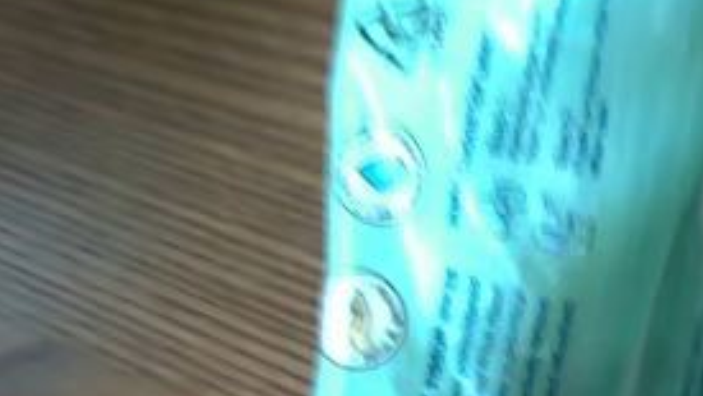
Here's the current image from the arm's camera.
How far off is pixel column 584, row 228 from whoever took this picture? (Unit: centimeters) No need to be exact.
Depth: 9 cm.

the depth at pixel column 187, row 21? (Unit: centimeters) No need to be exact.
Pixel column 187, row 21 sits about 15 cm away.

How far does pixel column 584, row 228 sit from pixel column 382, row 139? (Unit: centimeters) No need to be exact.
Roughly 3 cm in a straight line.

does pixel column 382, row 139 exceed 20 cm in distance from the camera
No

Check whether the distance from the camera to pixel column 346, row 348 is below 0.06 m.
No

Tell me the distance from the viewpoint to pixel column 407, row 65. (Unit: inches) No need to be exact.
It's 4 in away.

